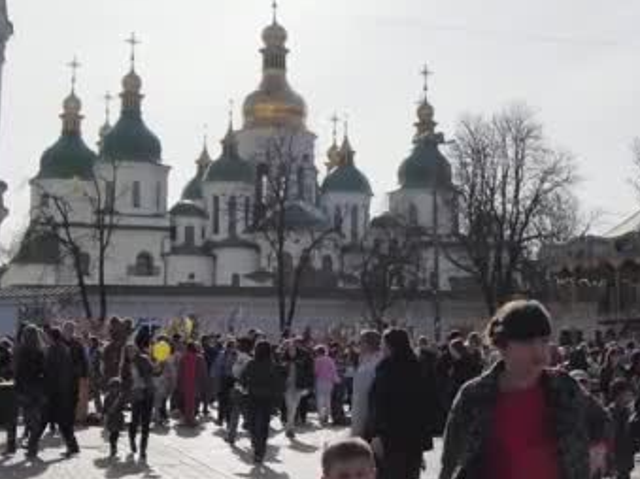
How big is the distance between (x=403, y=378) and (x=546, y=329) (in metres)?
4.51

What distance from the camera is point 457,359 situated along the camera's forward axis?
21.3 metres

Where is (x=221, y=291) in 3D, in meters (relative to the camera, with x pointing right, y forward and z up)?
(-4.15, 54.72, -2.20)

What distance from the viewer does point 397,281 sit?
5897cm

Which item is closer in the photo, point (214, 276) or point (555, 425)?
point (555, 425)

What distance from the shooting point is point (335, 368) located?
26.2 meters

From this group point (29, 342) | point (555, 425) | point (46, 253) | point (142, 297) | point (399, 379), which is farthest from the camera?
point (46, 253)

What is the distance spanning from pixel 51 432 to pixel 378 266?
37293 millimetres

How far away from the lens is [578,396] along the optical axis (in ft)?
16.1

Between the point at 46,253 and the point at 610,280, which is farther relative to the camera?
the point at 46,253

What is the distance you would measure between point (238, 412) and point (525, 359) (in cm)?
1572

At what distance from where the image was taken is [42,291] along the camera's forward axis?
5382 centimetres

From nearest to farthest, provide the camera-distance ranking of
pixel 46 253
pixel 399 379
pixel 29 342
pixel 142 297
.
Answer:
pixel 399 379 → pixel 29 342 → pixel 142 297 → pixel 46 253

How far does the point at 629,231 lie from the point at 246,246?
49.3 metres

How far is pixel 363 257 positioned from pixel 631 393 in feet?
178

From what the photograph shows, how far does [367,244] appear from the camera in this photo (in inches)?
2970

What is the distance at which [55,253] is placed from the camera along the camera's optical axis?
75.6 metres

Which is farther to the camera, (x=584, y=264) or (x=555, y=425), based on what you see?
(x=584, y=264)

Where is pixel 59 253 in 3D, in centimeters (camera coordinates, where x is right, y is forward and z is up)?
(-1503, 7463, -82)

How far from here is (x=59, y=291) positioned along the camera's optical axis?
180ft

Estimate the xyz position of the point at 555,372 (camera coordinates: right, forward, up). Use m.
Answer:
(0.91, 4.99, -0.51)

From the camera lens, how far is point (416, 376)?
370 inches

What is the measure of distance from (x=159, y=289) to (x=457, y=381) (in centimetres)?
3465
